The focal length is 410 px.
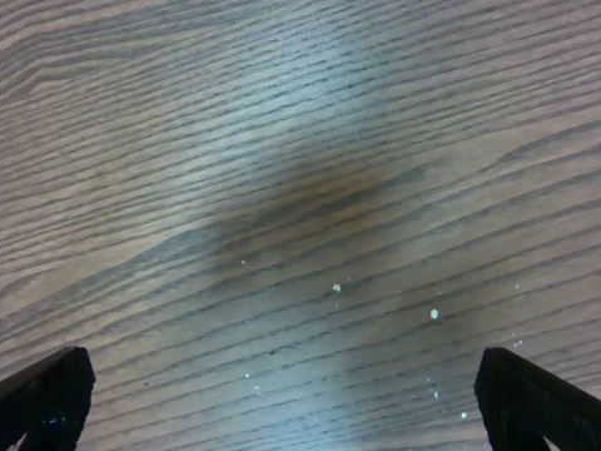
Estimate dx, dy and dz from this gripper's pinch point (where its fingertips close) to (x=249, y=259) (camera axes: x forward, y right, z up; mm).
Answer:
(90, -18, 19)

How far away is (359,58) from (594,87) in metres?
0.094

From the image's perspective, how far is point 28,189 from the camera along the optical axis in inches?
7.16

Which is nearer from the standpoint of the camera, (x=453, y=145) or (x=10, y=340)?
(x=453, y=145)

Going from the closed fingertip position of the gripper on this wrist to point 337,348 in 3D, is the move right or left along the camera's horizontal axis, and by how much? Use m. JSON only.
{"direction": "right", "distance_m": 0.022}

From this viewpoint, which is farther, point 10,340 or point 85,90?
point 10,340

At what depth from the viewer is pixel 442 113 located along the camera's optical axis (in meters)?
0.172

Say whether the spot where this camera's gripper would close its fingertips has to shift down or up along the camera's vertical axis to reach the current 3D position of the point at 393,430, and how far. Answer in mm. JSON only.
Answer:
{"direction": "down", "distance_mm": 64}

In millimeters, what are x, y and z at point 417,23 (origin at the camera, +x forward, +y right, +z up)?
(166, 47, 82)

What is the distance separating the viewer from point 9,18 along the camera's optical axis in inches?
6.65

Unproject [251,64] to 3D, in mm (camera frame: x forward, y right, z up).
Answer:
(170, -21, 68)

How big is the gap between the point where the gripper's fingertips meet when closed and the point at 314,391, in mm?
111

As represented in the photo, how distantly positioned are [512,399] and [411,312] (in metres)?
0.105

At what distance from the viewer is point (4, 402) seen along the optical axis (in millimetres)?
66

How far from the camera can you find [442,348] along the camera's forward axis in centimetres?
19.0

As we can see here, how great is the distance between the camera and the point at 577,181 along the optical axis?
6.88 inches

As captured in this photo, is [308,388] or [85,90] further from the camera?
[308,388]

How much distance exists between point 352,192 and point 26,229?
15.4cm

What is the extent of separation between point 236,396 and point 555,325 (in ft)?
0.494

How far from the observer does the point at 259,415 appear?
198mm

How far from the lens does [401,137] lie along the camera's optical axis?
174 mm

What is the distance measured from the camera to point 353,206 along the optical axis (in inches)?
7.06

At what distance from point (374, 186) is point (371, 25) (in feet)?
0.215

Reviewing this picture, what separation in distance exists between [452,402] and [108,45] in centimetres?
22.4

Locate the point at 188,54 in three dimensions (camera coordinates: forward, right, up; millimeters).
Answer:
(170, -48, 73)
